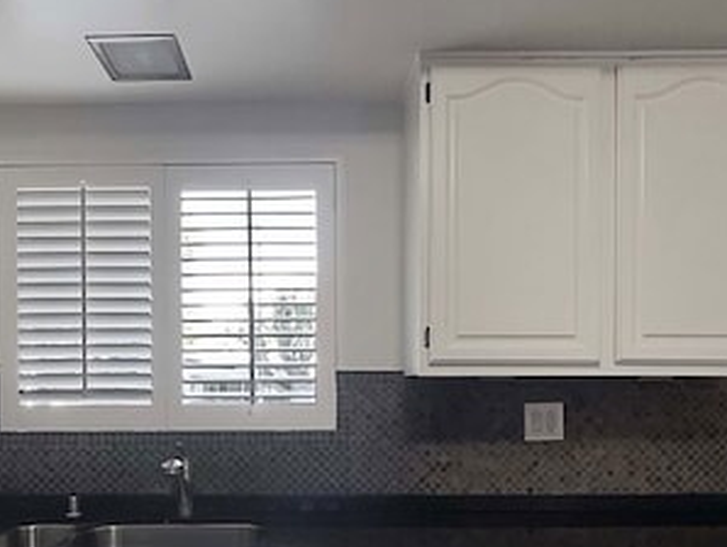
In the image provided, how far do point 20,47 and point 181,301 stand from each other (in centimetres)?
85

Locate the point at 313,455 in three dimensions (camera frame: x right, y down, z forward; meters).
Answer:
(-0.15, 0.56, 2.78)

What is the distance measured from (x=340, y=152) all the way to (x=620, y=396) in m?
1.13

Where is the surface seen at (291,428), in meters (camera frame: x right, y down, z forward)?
(-0.22, 0.48, 2.79)

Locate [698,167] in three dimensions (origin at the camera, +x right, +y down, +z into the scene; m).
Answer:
(0.86, -0.27, 2.53)

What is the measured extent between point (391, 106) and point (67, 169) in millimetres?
1014

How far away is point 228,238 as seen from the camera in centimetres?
285

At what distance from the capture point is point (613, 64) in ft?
8.37

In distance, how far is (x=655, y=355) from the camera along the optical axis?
8.21 ft

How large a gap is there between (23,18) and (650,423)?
81.4 inches

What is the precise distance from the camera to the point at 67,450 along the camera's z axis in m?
2.74

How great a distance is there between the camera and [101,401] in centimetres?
276

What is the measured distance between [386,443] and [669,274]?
0.93m

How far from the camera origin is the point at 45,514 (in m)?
2.66

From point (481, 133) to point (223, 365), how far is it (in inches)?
40.0

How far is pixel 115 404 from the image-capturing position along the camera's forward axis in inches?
108

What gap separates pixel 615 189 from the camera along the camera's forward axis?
8.26 feet

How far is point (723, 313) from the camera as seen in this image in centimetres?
251
